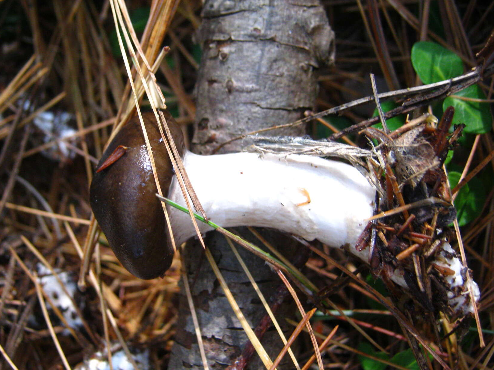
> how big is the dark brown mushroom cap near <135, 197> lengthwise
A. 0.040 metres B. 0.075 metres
A. 0.040 metres
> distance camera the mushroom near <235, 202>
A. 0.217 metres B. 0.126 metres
B. 0.126 metres
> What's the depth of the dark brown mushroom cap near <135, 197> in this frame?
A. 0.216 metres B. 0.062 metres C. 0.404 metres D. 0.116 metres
D. 0.116 metres
